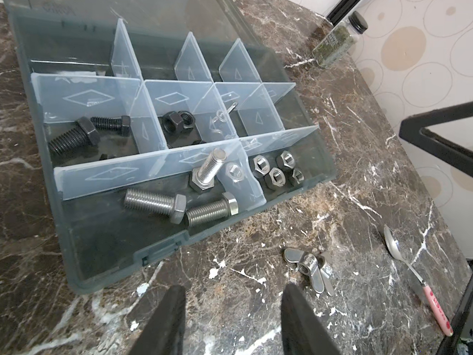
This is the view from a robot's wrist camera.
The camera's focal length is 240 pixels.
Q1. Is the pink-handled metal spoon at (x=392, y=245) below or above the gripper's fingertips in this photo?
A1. The pink-handled metal spoon at (x=392, y=245) appears above the gripper's fingertips in the photo.

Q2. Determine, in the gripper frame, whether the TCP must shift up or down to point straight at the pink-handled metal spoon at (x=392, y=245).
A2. In the tool frame, the vertical direction toward the pink-handled metal spoon at (x=392, y=245) is down.

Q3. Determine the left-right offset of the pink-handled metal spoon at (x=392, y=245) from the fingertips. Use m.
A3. About 0.258 m right.

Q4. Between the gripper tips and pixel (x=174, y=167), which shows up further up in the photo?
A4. In the photo, pixel (x=174, y=167) appears further up.

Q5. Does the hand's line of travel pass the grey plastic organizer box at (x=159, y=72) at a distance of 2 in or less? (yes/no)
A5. No.

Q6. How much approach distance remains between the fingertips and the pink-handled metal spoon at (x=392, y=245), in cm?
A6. The pink-handled metal spoon at (x=392, y=245) is 22.5 cm ahead.

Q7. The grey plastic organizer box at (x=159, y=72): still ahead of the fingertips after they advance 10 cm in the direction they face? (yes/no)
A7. Yes.

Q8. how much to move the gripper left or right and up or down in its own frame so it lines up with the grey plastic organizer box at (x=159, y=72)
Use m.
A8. The in-plane displacement from the gripper axis to the grey plastic organizer box at (x=159, y=72) amounts to 0.083 m left and 0.047 m up.

